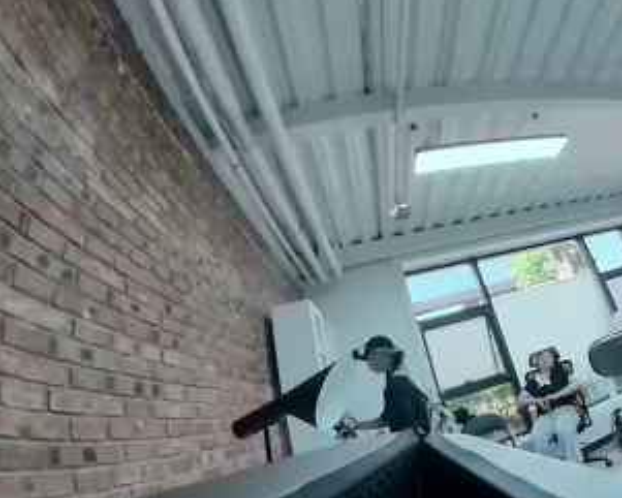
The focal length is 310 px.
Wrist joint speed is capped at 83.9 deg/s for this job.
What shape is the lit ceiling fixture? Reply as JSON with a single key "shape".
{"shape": "rectangle"}

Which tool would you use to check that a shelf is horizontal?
A spirit level

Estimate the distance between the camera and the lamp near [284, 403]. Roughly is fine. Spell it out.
fifty-nine centimetres

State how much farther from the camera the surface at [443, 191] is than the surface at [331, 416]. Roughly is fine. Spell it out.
two hundred twenty-four centimetres

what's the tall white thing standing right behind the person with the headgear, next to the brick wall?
It looks like a white cabinet.

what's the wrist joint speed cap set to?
The wrist joint speed is capped at 83.9 deg/s.

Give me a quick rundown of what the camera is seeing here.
It's a tilted, low-angle view of a room with a brick wall on the left and a pale ribbed ceiling with pipes running along it. One person in dark headgear is near a white cabinet, and another is sitting in a chair by the windows. Dark and grey edges of something close to the camera show along the bottom.

